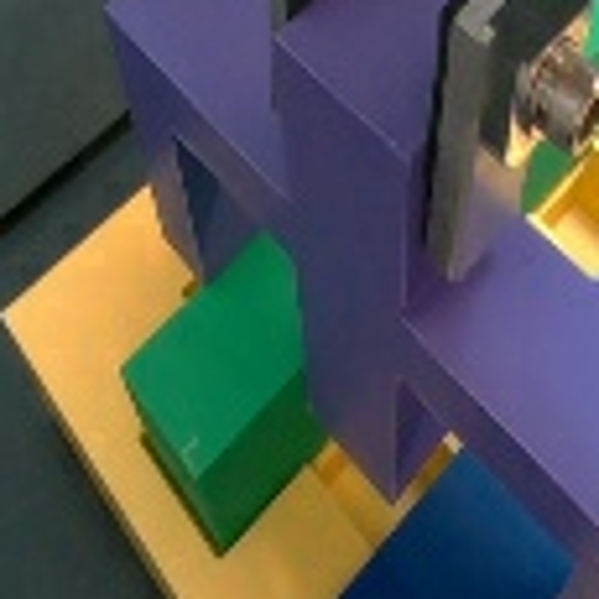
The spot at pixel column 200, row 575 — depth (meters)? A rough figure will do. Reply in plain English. Roughly 0.23 meters.
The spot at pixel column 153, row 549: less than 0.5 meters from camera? yes
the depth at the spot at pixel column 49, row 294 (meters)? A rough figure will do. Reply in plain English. Approximately 0.27 meters.
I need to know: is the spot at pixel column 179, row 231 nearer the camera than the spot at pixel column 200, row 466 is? no
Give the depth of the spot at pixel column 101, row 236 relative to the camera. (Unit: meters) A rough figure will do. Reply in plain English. The depth is 0.28 meters.
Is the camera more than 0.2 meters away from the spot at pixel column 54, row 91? yes
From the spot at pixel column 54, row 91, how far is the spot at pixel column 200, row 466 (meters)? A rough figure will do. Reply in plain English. Roughly 0.20 meters in a straight line.
